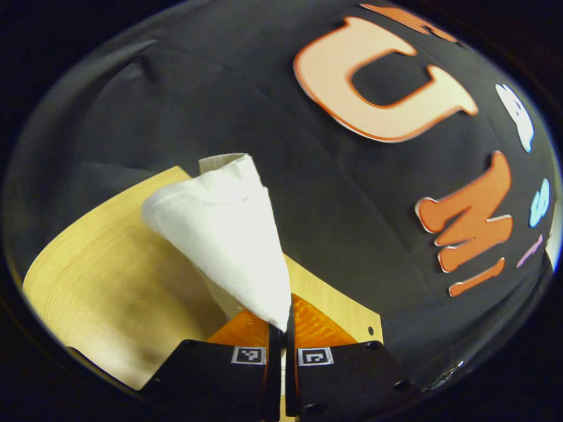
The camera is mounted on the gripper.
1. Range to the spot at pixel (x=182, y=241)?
11.4cm
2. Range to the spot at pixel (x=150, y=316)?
19.6cm
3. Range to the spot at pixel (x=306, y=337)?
7.7cm
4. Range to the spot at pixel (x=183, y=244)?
11.4cm
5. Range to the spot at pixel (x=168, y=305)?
23.9cm
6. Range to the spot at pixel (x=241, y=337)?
8.0cm
